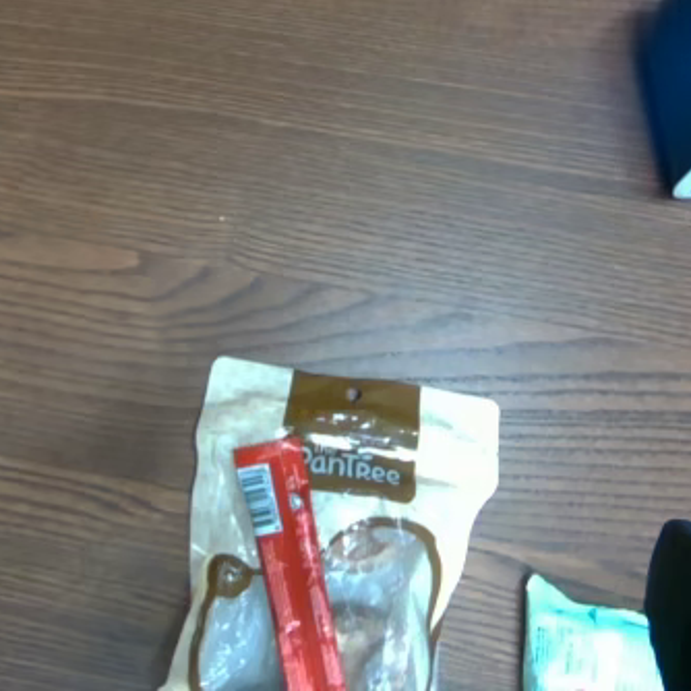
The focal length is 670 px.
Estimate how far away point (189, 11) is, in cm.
40.3
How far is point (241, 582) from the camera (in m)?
0.325
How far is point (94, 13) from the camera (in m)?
0.402
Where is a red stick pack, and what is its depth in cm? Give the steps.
Location: (272, 464)
Opposite edges: (265, 574), (322, 562)
Span in the image = √((322 − 265)² + (574 − 562)²) = 58 px
True span ≈ 2.7 cm
Depth = focal length × true span ÷ span in the image = 670 × 2.7 ÷ 58 = 31.2 cm
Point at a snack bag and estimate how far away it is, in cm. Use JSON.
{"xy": [400, 441], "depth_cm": 34.1}
